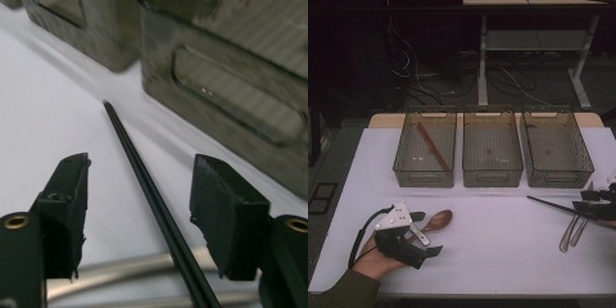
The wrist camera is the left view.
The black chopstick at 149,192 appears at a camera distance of 18.3 centimeters.
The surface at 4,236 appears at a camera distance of 5.8 centimeters.
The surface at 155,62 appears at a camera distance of 19.3 centimeters.
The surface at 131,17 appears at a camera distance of 21.3 centimeters.
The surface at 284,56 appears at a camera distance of 25.0 centimeters.
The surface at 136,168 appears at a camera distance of 19.3 centimeters.
